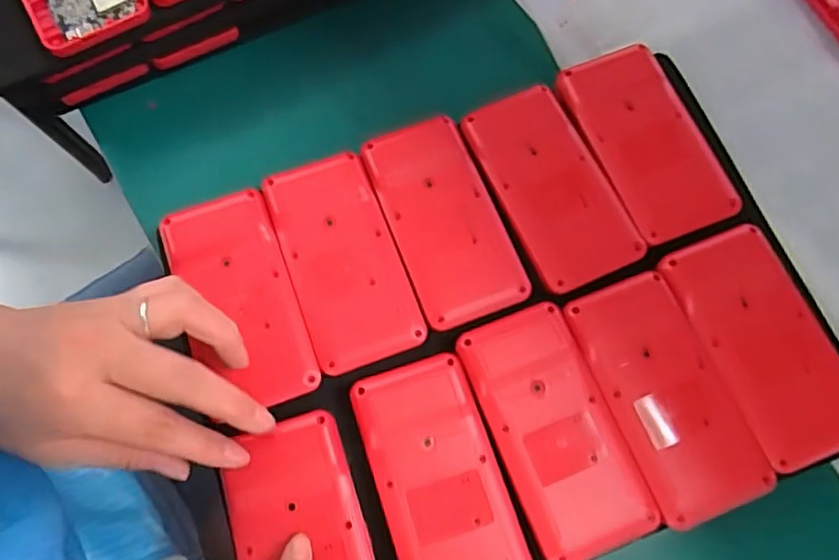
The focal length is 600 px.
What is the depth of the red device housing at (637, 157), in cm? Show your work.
Edge pixels: (596, 58), (699, 230)
Real size ≈ 12.1 cm
Apparent size = √((699 - 596)² + (230 - 58)²) = 200 px
Depth = focal length × real size / apparent size = 600 × 12.1 / 200 = 36.3 cm
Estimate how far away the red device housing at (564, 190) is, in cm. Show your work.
Edge pixels: (502, 98), (600, 279)
Real size ≈ 12.0 cm
Apparent size = √((600 - 502)² + (279 - 98)²) = 206 px
Depth = focal length × real size / apparent size = 600 × 12.0 / 206 = 35.0 cm
